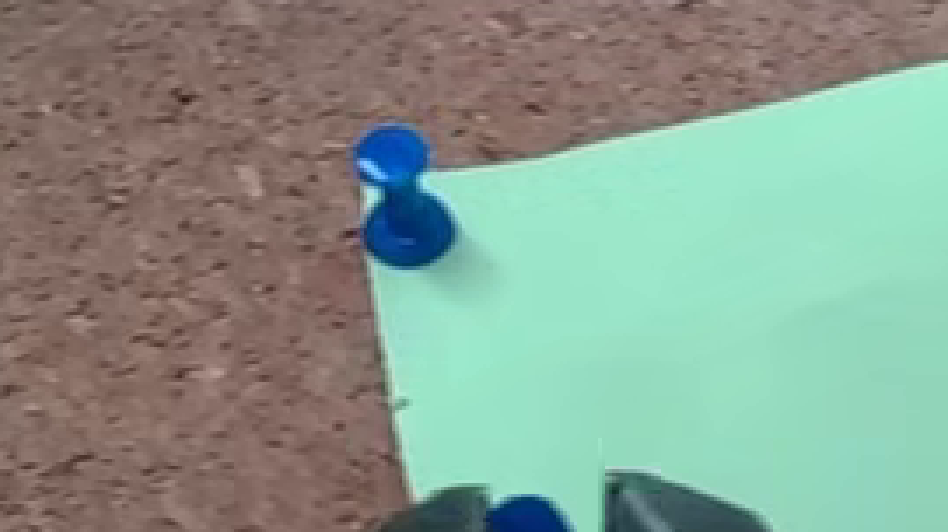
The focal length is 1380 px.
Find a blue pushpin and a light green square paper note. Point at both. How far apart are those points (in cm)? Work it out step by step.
Blue pushpin: at (411, 225), depth: about 12.9 cm
Light green square paper note: at (914, 313), depth: about 12.6 cm
Gap in the image plane: about 4.7 cm
Depth gap = 12.9 - 12.6 = 0.3 cm
Total distance = sqrt(gap in the image plane^2 + depth gap^2) = sqrt(4.7^2 + 0.3^2) = 4.7 cm
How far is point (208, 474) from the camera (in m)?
0.118
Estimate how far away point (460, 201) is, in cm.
13.4
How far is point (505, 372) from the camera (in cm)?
12.3
